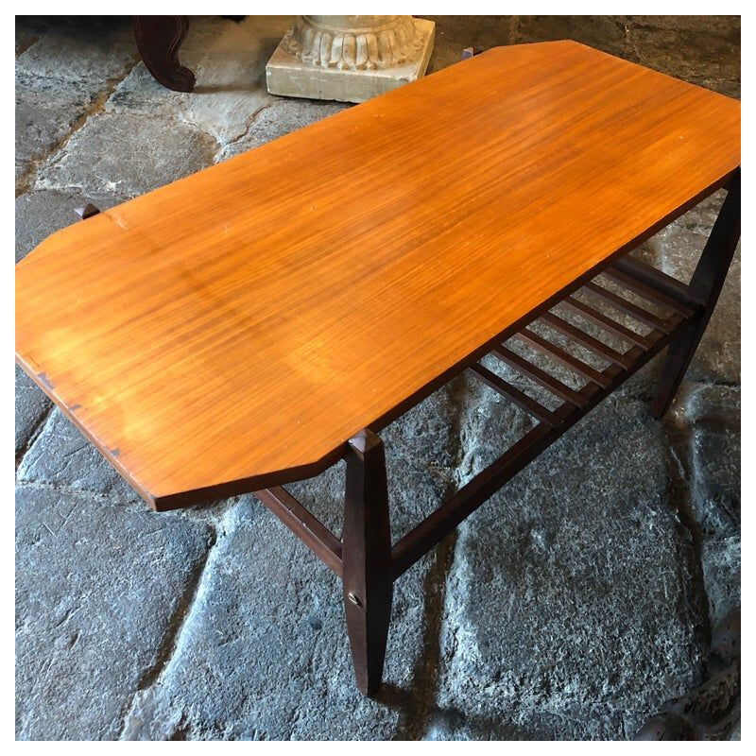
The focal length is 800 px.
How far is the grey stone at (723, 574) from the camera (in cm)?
211.1
